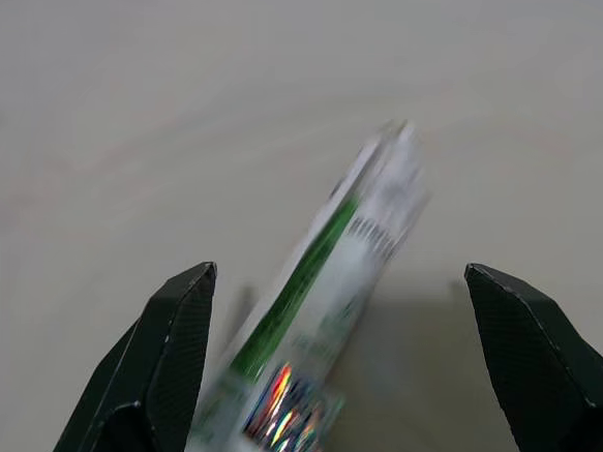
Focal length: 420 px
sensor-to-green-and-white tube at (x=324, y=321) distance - 0.122 meters.
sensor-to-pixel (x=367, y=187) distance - 0.140 meters.
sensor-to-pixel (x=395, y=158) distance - 0.143 meters.
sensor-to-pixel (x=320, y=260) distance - 0.128 meters.
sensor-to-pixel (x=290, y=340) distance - 0.118 meters.
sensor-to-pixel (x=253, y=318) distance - 0.124 meters.
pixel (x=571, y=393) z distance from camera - 0.067 meters.
